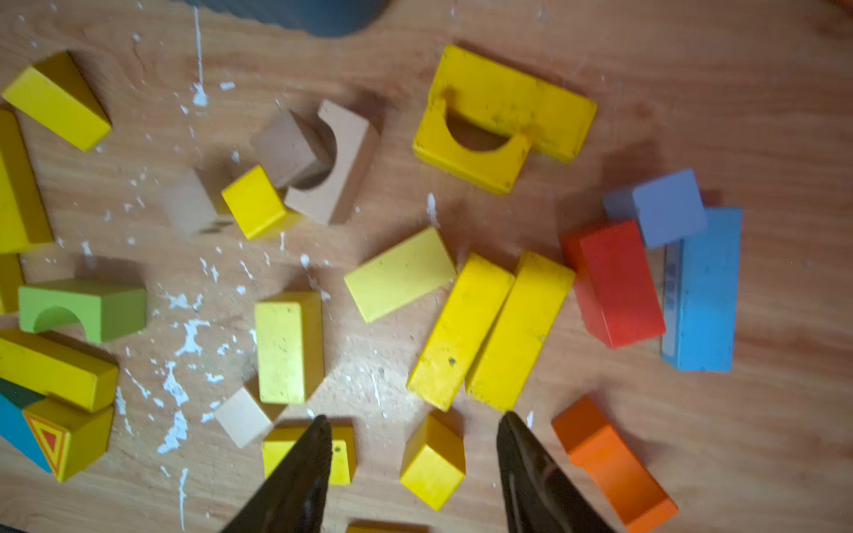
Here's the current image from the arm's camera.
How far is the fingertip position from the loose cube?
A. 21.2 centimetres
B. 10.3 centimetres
B

